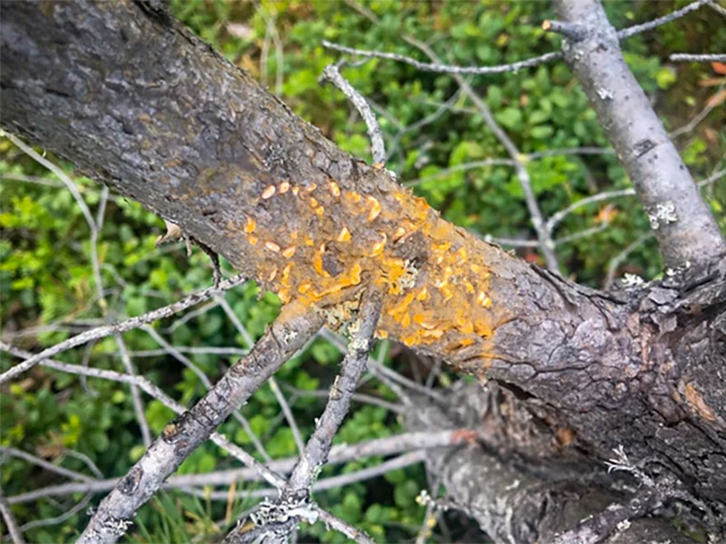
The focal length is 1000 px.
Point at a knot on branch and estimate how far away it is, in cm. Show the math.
Pixel: (565, 30)
Opposite edges: (542, 23), (586, 35)
Span in the image = sqrt((586 - 542)**2 + (35 - 23)**2) = 46 px
Physical span ~ 2.3 cm
Depth = focal length * physical span / span in the image = 1000 * 2.3 / 46 = 50.0 cm
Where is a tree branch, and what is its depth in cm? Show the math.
Pixel: (446, 68)
Opposite edges: (322, 44), (560, 58)
Span in the image = sqrt((560 - 322)**2 + (58 - 44)**2) = 238 px
Physical span ~ 12.6 cm
Depth = focal length * physical span / span in the image = 1000 * 12.6 / 238 = 52.9 cm
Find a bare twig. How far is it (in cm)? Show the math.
Pixel: (251, 471)
Opposite edges: (10, 498), (469, 435)
Span in the image = sqrt((469 - 10)**2 + (498 - 435)**2) = 463 px
Physical span ~ 30.6 cm
Depth = focal length * physical span / span in the image = 1000 * 30.6 / 463 = 66.1 cm
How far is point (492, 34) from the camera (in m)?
0.754
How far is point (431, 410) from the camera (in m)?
0.679
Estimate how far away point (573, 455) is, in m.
0.547
